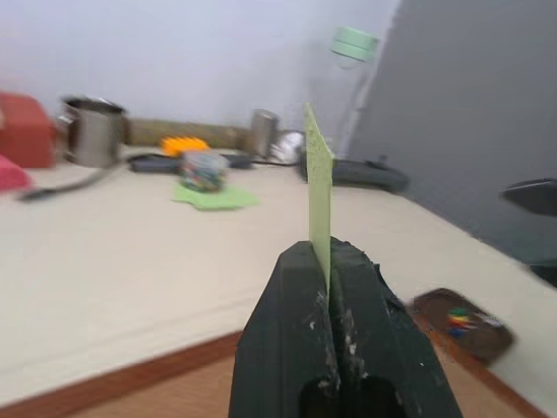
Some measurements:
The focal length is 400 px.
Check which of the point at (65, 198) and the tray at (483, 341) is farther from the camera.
The point at (65, 198) is farther.
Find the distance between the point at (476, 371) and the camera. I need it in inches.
Looks like 12.5 in.
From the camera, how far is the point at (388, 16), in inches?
Roughly 38.4 in from the viewpoint.
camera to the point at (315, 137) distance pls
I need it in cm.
About 8.9 cm from the camera.
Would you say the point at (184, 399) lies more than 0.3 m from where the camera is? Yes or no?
No
